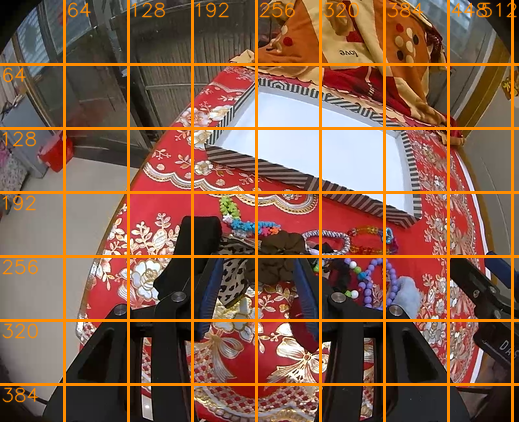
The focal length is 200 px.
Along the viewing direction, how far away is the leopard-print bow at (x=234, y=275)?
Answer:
21.2 centimeters.
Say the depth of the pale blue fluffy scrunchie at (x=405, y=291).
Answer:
17.1 centimeters.
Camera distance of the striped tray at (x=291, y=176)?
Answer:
25.0 centimeters.
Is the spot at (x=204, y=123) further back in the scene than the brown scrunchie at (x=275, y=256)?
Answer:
Yes.
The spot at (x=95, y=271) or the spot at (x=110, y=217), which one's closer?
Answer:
The spot at (x=95, y=271).
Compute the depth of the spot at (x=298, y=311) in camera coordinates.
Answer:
19.1 centimeters.
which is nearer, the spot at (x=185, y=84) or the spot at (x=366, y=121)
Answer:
The spot at (x=366, y=121).
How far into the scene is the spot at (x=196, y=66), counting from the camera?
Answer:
70.6 centimeters.
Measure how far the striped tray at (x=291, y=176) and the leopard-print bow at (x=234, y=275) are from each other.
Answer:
14.0 centimeters.
